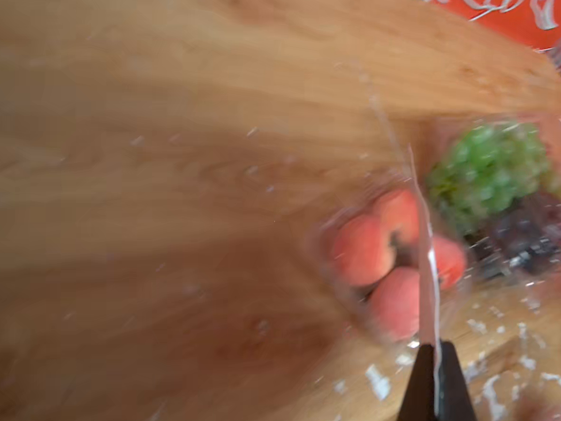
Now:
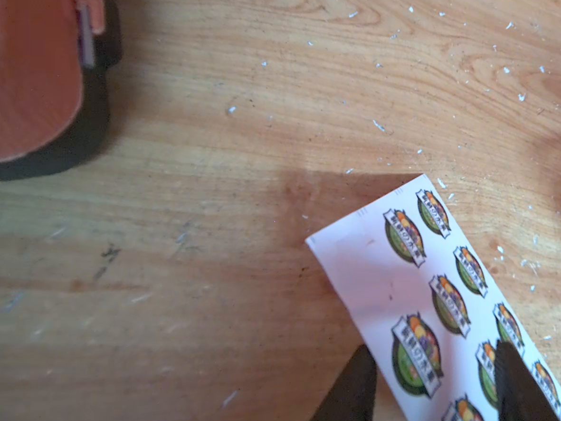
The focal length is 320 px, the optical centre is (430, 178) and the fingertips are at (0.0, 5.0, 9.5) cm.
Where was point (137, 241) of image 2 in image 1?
out of view
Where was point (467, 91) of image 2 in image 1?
[210, 199]
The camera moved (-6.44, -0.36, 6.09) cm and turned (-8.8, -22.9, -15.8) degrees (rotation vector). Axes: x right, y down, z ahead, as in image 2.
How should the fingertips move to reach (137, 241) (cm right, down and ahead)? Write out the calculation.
Same point in image 1: out of view, so can't triangulate
Estimated depth ~ 11.0 cm
Right of the camera ~ -10.1 cm
Down from the camera ~ 2.0 cm
From the fingertips = (right, down, depth) - fingertips = (-10.1, 2.0, 11.0) - (0.0, 5.0, 9.5) = (-10.1, -3.0, 1.5) cm
Between the fingers? no
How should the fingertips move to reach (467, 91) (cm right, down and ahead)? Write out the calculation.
Same point in image 1: (210, 199)
Lens distortion: small
With the camera's turn undone = (210, 199) rotated by (8.8, 22.9, 15.8) degrees = (370, 114)
Shift in x = 370 - 467 = -97 px
Pixels from centre = 370 - 430 = -60 px
Depth = (focal length * move right - pixels from centre * move ahead) / shift = (320 * (-6.44) - (-60) * 6.09) / (-97) = (-2060.8 - (-365.4)) / (-97) = -1695.4 / (-97) = 17.5 cm
Right of the camera ~ 2.0 cm
Down from the camera ~ -4.5 cm
From the fingertips = (right, down, depth) - fingertips = (2.0, -4.5, 17.5) - (0.0, 5.0, 9.5) = (2.0, -9.5, 8.0) cm
Between the fingers? no
